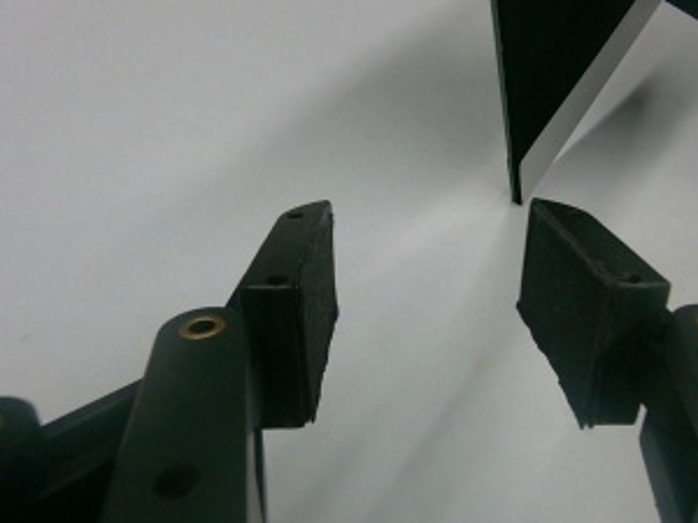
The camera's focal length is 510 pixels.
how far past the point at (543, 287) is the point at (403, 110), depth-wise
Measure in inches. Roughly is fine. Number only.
6
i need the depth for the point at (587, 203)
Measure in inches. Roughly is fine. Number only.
9
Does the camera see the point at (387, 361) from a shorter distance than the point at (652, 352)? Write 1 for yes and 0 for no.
0
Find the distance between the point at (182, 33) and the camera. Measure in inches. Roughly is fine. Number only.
11
